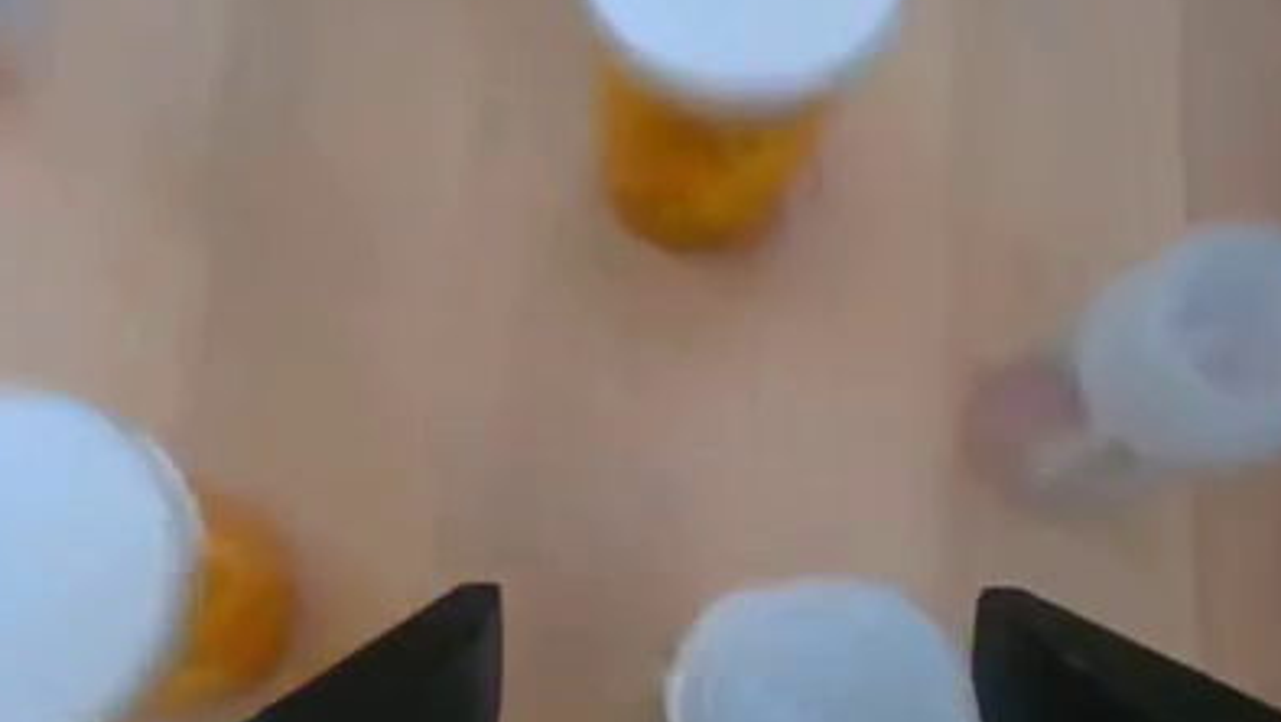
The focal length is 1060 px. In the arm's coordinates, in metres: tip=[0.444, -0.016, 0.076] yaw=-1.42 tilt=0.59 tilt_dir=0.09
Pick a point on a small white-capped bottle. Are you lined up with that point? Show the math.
Small white-capped bottle: at (827, 720)
Spot straight below the gripper: (722, 671)
Gap right in the image ≈ 0.012 m
Gap up in the image ≈ -0.005 m
Image right, in the arm's axes = (cos(yaw), sin(yaw)) = (cos(-1.42), sin(-1.42)) = (0.150, -0.989)
Image up, in the arm's axes = (-sin(yaw), cos(yaw)) = (0.989, 0.150)
Move = gap right × image right + gap up × image up = 0.012 × (0.150, -0.989) + (-0.005) × (0.989, 0.150) = (-0.003, -0.013) m
Target = tip + move = (0.444, -0.016) + (-0.003, -0.013) = (0.441, -0.029) m
Length of the move = √((-0.003)² + (-0.013)²) = 0.013 m
Lined up (within 0.02 m)? 0.013 < 0.02, so yes
